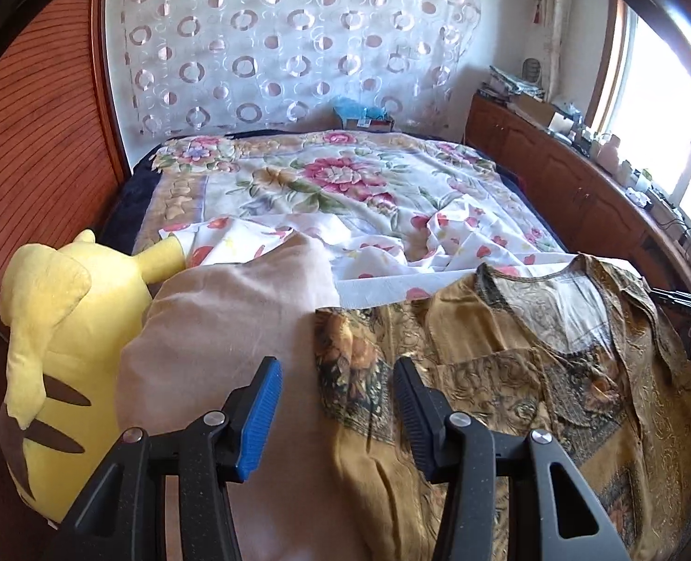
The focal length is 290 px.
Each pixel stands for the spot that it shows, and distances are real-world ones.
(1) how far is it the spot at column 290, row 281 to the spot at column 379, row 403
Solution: Roughly 81 millimeters.
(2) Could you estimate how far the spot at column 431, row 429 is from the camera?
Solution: Roughly 71 millimeters.
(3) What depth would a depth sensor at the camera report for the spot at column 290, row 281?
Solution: Roughly 159 millimeters.
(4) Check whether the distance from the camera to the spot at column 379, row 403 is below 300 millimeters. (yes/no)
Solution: Yes.
